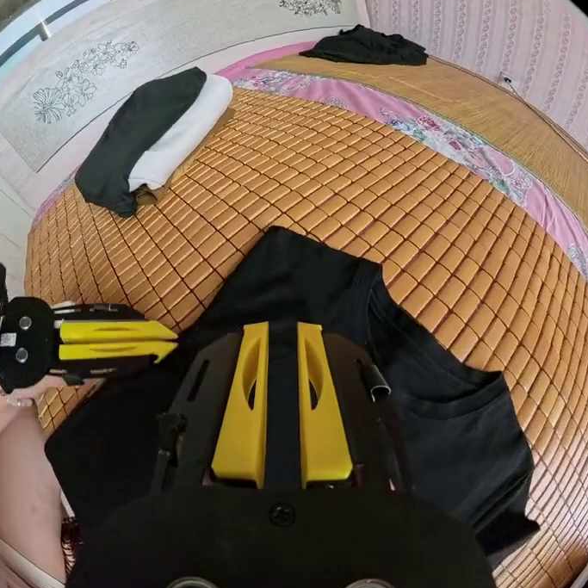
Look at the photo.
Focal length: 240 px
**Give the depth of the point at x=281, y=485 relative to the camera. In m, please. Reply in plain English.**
0.171 metres or so.

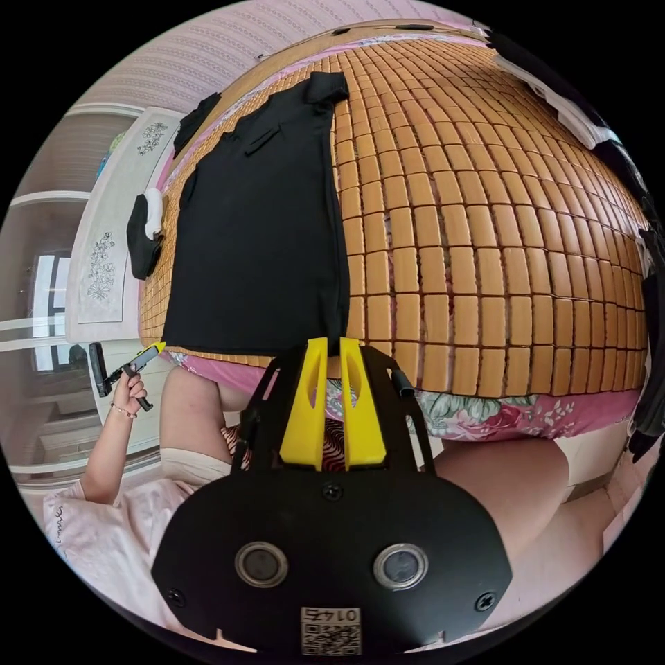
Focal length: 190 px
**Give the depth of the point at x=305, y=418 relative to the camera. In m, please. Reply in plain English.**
0.071 metres or so.

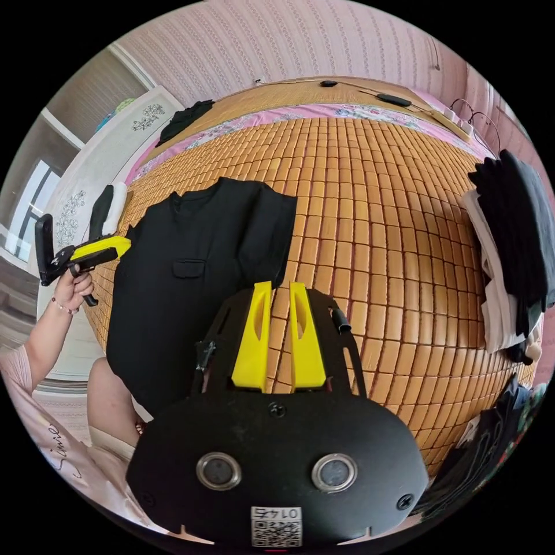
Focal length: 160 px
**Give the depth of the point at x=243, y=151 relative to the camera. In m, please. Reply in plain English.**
0.300 metres or so.

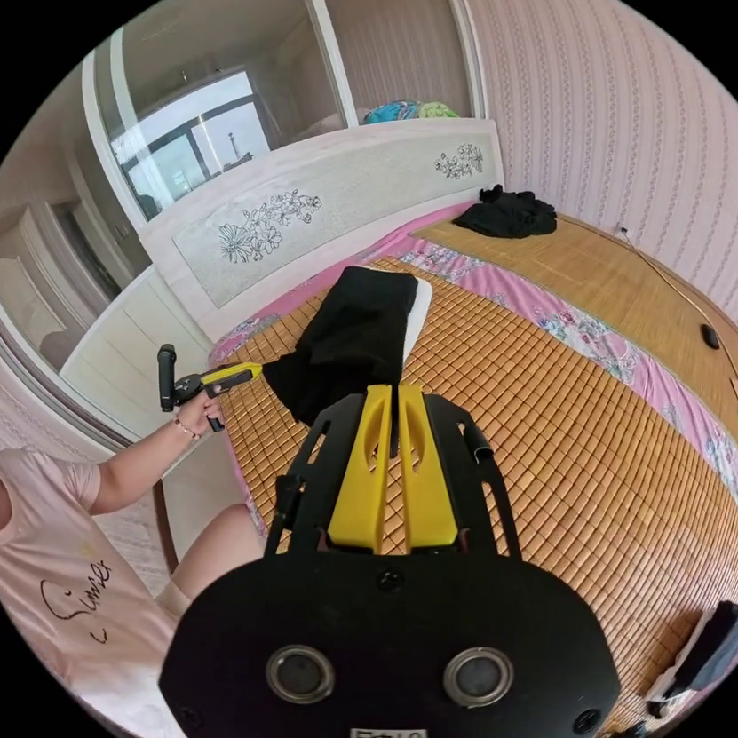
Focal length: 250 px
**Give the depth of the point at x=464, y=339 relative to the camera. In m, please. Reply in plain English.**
0.586 metres or so.

